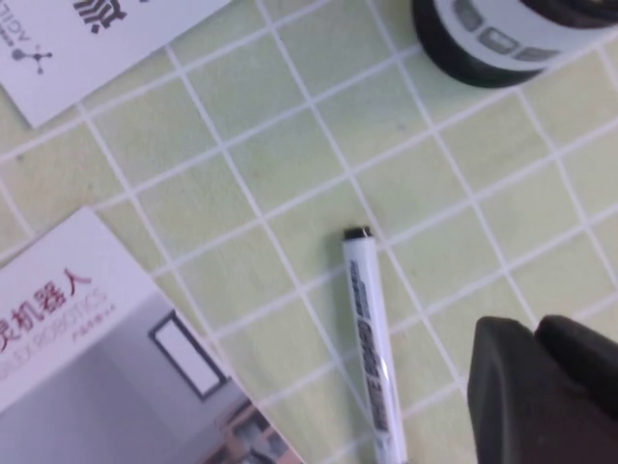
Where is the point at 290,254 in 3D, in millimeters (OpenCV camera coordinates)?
(-6, 7, 278)

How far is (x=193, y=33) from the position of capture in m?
0.274

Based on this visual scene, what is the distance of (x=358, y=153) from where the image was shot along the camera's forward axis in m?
0.282

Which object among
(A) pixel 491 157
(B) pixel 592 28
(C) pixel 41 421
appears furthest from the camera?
(A) pixel 491 157

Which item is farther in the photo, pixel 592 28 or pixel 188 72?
pixel 188 72

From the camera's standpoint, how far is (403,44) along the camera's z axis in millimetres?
284

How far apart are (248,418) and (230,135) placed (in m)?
0.133

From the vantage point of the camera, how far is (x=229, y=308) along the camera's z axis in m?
0.275

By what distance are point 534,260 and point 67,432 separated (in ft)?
0.772

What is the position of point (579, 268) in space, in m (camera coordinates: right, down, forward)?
(0.138, 0.014, 0.293)

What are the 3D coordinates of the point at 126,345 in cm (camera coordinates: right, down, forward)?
(-8.1, 4.8, 27.0)

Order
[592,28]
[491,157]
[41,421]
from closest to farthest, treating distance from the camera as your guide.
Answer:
[592,28], [41,421], [491,157]

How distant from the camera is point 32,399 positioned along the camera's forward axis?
0.266 meters

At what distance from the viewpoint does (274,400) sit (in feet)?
0.909

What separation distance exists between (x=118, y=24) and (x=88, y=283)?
0.119 metres

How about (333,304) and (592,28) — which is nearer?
(592,28)

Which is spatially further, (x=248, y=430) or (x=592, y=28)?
(x=248, y=430)

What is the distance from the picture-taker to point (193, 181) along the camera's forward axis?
0.274 meters

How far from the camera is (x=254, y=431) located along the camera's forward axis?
0.275 meters

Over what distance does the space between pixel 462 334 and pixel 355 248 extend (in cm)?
7.1

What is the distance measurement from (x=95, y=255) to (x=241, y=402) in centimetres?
9.6

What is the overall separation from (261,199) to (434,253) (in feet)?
0.289

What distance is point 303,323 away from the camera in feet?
0.915
